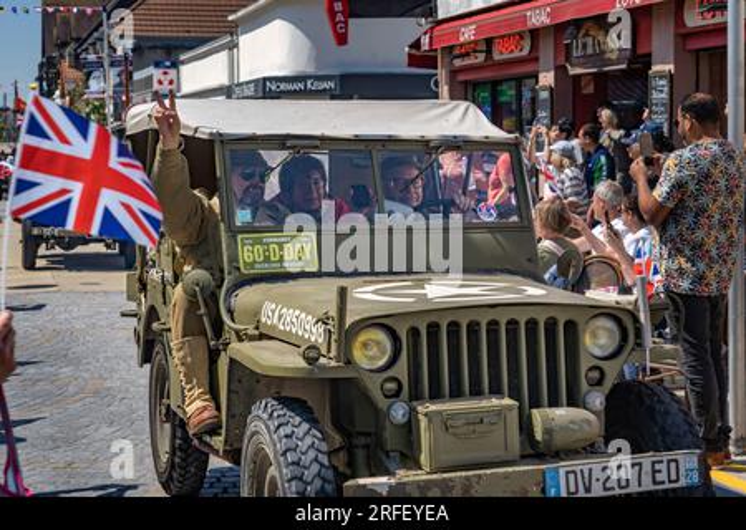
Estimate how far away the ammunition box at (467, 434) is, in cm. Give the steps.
Edges: (416, 434), (519, 434)
Real size ≈ 36.2 cm
Size in pixels = 519 − 416 = 103 px
Focal length ≈ 1370 px
Distance = focal length × real size / size in pixels = 1370 × 36.2 / 103 = 481.5 cm
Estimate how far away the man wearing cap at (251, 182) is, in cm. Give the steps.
Edges: (248, 149), (251, 224)
Real size ≈ 34.6 cm
Size in pixels = √((251 − 248)² + (224 − 149)²) = 75 px
Distance = focal length × real size / size in pixels = 1370 × 34.6 / 75 = 632.0 cm
